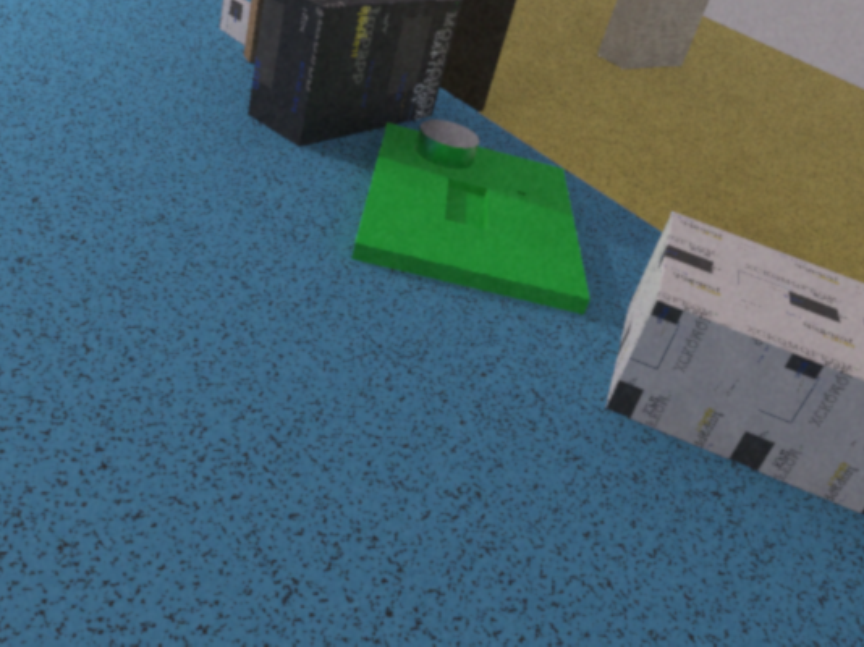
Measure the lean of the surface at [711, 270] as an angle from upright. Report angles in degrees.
90°
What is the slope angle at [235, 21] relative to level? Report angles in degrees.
90°
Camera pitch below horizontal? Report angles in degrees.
35°
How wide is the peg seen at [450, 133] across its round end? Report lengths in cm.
4.7 centimeters
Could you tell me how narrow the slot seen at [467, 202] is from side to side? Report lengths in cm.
3.0 centimeters
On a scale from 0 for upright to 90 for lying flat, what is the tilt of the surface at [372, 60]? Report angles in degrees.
0°
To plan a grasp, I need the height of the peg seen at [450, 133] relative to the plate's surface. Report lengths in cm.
1.8 centimeters
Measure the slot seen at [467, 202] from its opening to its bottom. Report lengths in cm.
0.7 centimeters
